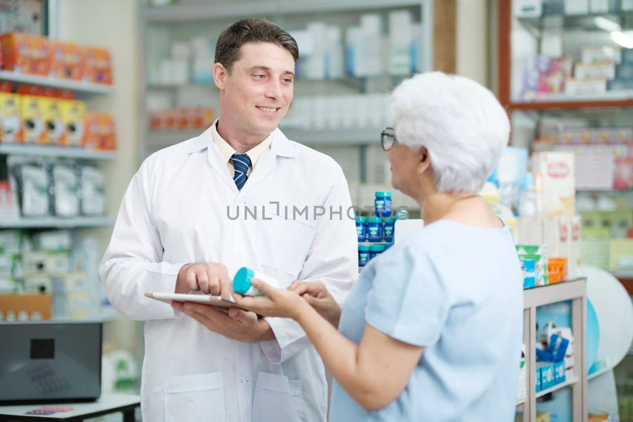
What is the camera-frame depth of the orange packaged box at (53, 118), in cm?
464.5
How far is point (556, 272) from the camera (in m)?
2.66
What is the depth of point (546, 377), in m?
2.59
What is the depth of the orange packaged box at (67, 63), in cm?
477.3
